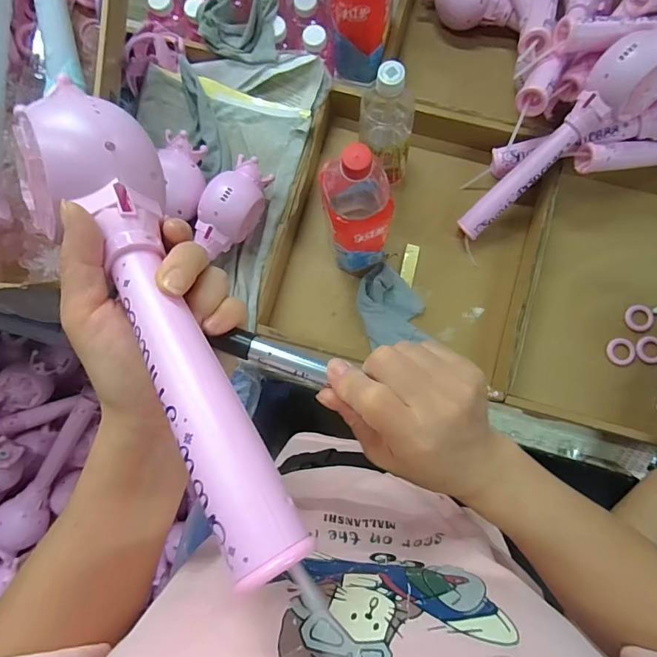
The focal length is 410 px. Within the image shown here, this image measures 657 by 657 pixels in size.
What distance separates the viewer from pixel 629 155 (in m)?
0.523

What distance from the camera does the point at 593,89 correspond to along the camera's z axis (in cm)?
48.9

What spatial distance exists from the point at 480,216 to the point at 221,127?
1.276ft

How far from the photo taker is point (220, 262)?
1.939 feet

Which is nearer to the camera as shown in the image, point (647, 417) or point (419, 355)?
point (419, 355)

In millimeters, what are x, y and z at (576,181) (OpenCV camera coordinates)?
(368, -218, 614)

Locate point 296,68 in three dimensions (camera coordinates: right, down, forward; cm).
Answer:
(-4.4, -35.8, 59.1)

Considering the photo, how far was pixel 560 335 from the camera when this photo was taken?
1.957ft

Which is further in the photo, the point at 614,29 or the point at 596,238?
the point at 596,238

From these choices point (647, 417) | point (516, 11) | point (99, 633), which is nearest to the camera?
point (99, 633)

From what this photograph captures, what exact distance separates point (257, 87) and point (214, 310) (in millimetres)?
521

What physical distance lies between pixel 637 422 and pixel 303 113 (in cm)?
63.6

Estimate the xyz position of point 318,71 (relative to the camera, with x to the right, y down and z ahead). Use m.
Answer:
(-0.013, -0.354, 0.589)

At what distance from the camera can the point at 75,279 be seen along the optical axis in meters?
0.211

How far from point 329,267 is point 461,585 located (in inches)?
18.30

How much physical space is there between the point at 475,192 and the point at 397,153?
0.143 m

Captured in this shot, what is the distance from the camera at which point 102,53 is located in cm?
46.1

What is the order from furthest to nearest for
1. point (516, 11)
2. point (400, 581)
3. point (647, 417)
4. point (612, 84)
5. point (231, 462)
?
point (516, 11), point (647, 417), point (612, 84), point (400, 581), point (231, 462)

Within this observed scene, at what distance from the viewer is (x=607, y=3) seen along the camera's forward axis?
0.553 m

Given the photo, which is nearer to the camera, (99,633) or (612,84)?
(99,633)

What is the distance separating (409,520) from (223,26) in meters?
0.677

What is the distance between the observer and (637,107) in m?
0.496

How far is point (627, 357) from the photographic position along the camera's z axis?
0.565 m
